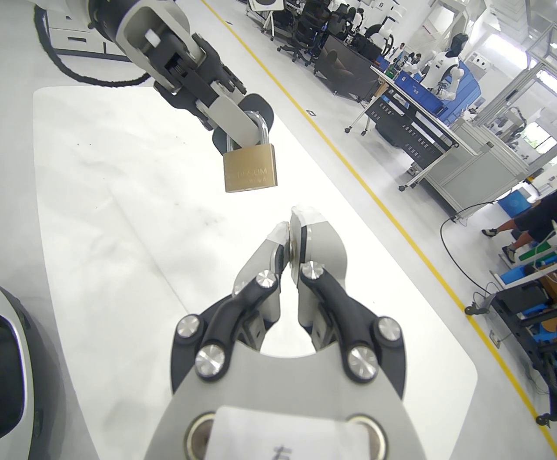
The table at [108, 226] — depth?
0.300 metres

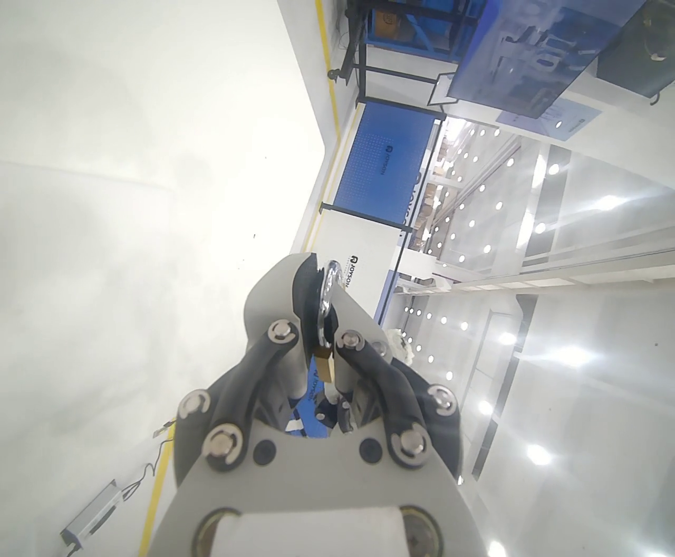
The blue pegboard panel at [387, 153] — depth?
3.155 metres

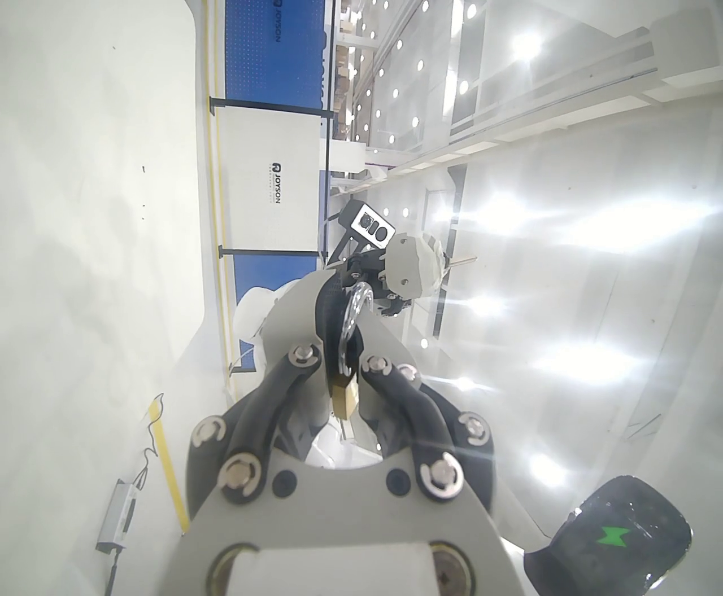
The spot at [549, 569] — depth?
0.436 metres

